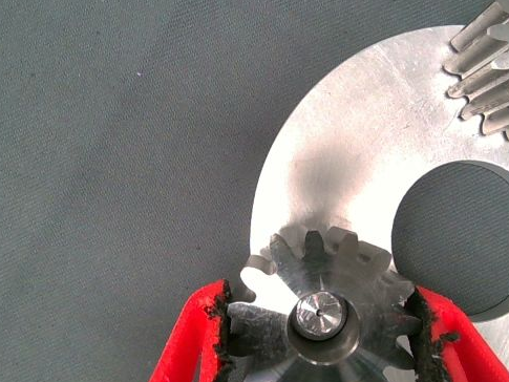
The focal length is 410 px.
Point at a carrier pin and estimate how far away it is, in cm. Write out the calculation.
Position in the image: (316, 312)
Opposite edges: (295, 304), (342, 328)
Size in the image = √((342 - 295)² + (328 - 304)²) = 53 px
Physical size ≈ 1.1 cm
Distance = focal length · physical size / size in the image = 410 · 1.1 / 53 = 8.5 cm
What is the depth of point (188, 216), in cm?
12.8
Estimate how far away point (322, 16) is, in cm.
13.2
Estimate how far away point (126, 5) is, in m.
0.129
